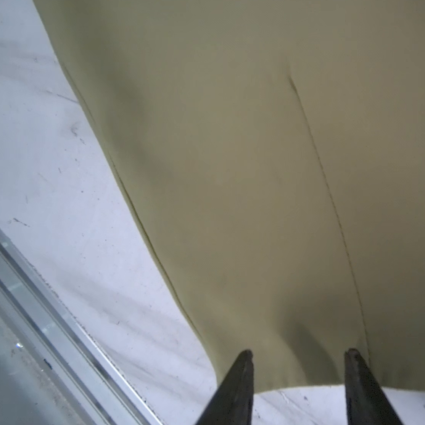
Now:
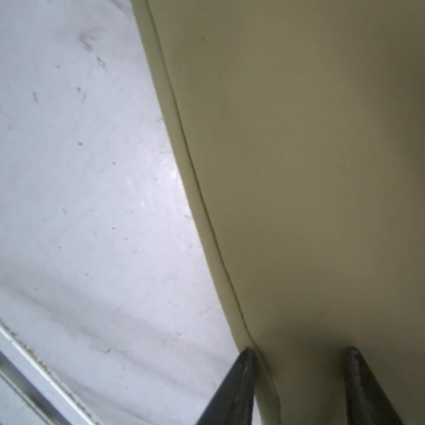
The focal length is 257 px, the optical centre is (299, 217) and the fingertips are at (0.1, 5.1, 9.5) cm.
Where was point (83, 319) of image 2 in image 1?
[103, 303]
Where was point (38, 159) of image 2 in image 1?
[67, 206]
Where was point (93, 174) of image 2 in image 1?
[91, 208]
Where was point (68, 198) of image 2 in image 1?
[83, 226]
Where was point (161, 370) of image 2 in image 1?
[146, 333]
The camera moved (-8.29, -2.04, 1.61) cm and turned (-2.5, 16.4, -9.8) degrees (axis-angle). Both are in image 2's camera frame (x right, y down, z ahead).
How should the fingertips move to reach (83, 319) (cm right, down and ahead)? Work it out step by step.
Match in image 1: (103, 303)
Lens distortion: small
Corrected for the turn = (103, 303) rotated by (2.5, -16.4, 9.8) degrees = (-64, 265)
Disparity in x = -64 − 83 = -147 px
Pixels from centre = -64 − 299 = -363 px
Depth = (focal length × move right − pixels from centre × move ahead) / disparity = (257 × (-8.29) − (-363) × 1.61) / (-147) = (-2130.53 − (-584.43)) / (-147) = -1546.1 / (-147) = 10.5 cm
Right of the camera ≈ -8.9 cm
Down from the camera ≈ 3.9 cm
From the fingertips = (right, down, depth) − fingertips = (-8.9, 3.9, 10.5) − (0.1, 5.1, 9.5) = (-9.0, -1.2, 1.0) cm
If I closed now, would that point be between the fingertips? no
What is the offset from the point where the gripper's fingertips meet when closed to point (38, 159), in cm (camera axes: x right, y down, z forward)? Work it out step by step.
Match in image 1: (67, 206)
Lens distortion: small
Corrected for the turn = (67, 206) rotated by (2.5, -16.4, 9.8) degrees = (-113, 123)
Disparity in x = -113 − 38 = -151 px
Pixels from centre = -113 − 299 = -412 px
Depth = (focal length × move right − pixels from centre × move ahead) / disparity = (257 × (-8.29) − (-412) × 1.61) / (-151) = (-2130.53 − (-663.32)) / (-151) = -1467.21 / (-151) = 9.7 cm
Right of the camera = (x − centre x) × depth / focal length = (38 − 299) × 9.7 / 257 = -9.9 cm
Down from the camera = (y − centre y) × depth / focal length = (159 − 217) × 9.7 / 257 = -2.2 cm
From the fingertips = (right, down, depth) − fingertips = (-9.9, -2.2, 9.7) − (0.1, 5.1, 9.5) = (-10.0, -7.3, 0.2) cm
If I closed now, would that point be between the fingertips? no
